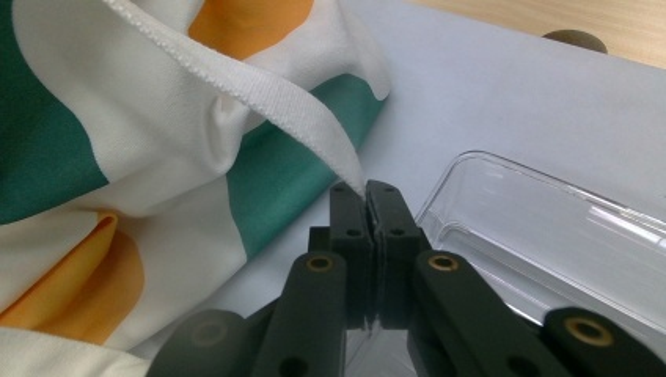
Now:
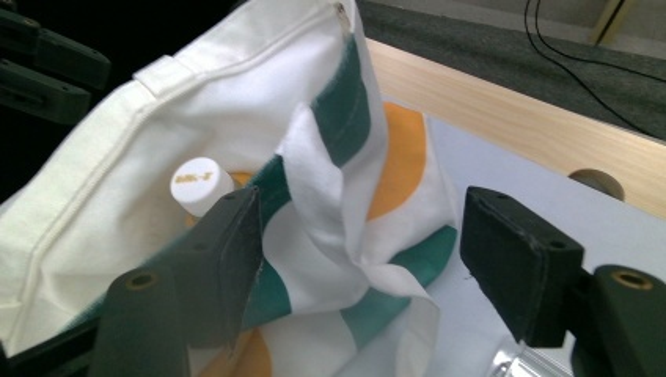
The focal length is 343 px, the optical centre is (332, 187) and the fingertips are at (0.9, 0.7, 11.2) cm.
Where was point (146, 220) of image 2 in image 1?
out of view
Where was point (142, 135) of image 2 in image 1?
out of view
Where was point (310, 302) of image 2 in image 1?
[134, 153]
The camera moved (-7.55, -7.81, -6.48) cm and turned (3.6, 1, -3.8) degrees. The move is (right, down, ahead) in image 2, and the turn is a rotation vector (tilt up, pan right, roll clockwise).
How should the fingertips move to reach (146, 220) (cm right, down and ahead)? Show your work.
Match in image 1: out of view, so can't triangulate
Depth by eye ≈ 19.9 cm
Right of the camera = (x − centre x) × depth ÷ focal length = (146 − 332) × 19.9 ÷ 343 = -10.8 cm
Down from the camera = (y − centre y) × depth ÷ focal length = (220 − 187) × 19.9 ÷ 343 = 1.9 cm
From the fingertips = (right, down, depth) − fingertips = (-10.8, 1.9, 19.9) − (0.9, 0.7, 11.2) = (-11.7, 1.2, 8.7) cm
Between the fingers? no
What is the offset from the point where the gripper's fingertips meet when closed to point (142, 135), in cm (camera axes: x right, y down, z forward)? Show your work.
Match in image 1: out of view, so can't triangulate
Depth by eye ≈ 18.3 cm
Right of the camera ≈ -10.3 cm
Down from the camera ≈ -2.8 cm
From the fingertips = (right, down, depth) − fingertips = (-10.3, -2.8, 18.3) − (0.9, 0.7, 11.2) = (-11.2, -3.5, 7.1) cm
Between the fingers? no
